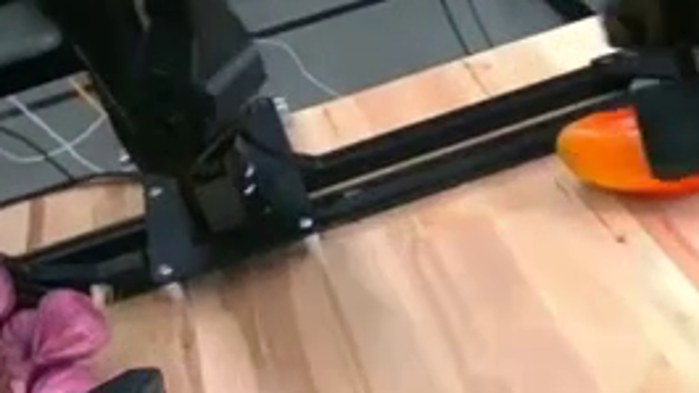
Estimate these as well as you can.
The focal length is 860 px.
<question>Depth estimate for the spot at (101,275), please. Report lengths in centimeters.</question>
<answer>Around 64 centimeters.</answer>
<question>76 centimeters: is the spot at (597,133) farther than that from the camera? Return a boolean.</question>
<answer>False</answer>
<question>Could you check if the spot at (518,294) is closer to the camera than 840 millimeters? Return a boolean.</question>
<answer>True</answer>
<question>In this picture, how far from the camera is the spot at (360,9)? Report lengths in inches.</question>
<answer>Around 117 inches.</answer>
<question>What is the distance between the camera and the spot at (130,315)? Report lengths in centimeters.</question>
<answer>Around 62 centimeters.</answer>
